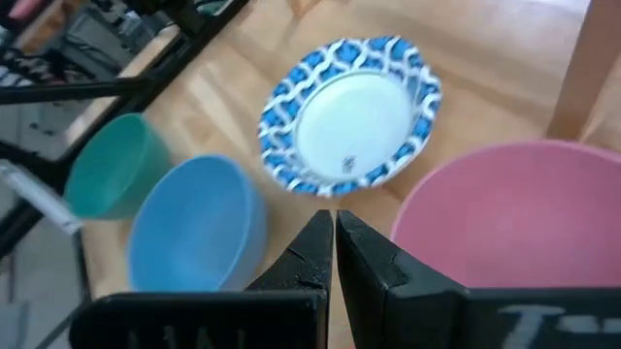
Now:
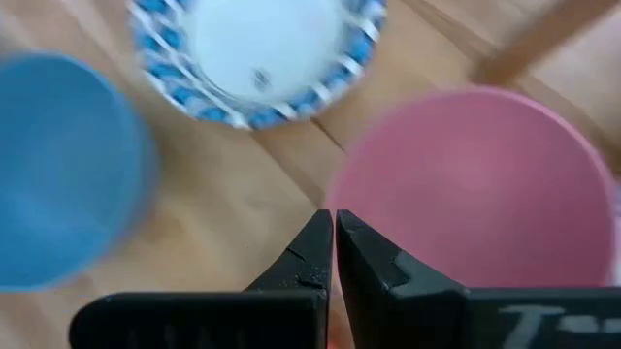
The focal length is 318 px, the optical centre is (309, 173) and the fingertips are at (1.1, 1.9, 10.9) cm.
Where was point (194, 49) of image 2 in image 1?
[300, 146]
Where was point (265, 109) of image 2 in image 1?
[344, 180]
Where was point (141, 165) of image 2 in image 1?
[250, 223]
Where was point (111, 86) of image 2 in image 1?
[241, 174]
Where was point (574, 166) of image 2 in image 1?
out of view
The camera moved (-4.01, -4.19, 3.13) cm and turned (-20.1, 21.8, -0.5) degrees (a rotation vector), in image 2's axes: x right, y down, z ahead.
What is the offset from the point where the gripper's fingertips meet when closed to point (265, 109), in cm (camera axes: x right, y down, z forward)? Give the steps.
Match in image 1: (344, 180)
Lens distortion: small
Without the rotation = (344, 180) rotated by (20.1, -21.8, 0.5) degrees = (218, 61)
Parallax in y = 61 - 109 = -48 px
Pixels from centre = 61 - 173 = -112 px
Depth = (focal length * move down - pixels from centre * move ahead) / parallax = (318 * (-4.19) - (-112) * 3.13) / (-48) = (-1332.42 - (-350.56)) / (-48) = -981.86 / (-48) = 20.5 cm
Right of the camera = (x - centre x) * depth / focal length = (265 - 309) * 20.5 / 318 = -2.8 cm
Down from the camera = (y - centre y) * depth / focal length = (109 - 173) * 20.5 / 318 = -4.1 cm
From the fingertips = (right, down, depth) - fingertips = (-2.8, -4.1, 20.5) - (1.1, 1.9, 10.9) = (-3.9, -6.0, 9.6) cm
Between the fingers? no
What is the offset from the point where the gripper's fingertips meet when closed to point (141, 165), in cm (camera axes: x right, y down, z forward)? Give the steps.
Match in image 1: (250, 223)
Lens distortion: small
Without the rotation = (250, 223) rotated by (20.1, -21.8, 0.5) degrees = (106, 106)
Parallax in y = 106 - 165 = -59 px
Pixels from centre = 106 - 173 = -67 px
Depth = (focal length * move down - pixels from centre * move ahead) / parallax = (318 * (-4.19) - (-67) * 3.13) / (-59) = (-1332.42 - (-209.71)) / (-59) = -1122.71 / (-59) = 19.0 cm
Right of the camera: about -10.2 cm
Down from the camera: about -0.5 cm
From the fingertips = (right, down, depth) - fingertips = (-10.2, -0.5, 19.0) - (1.1, 1.9, 10.9) = (-11.3, -2.4, 8.1) cm
Between the fingers? no
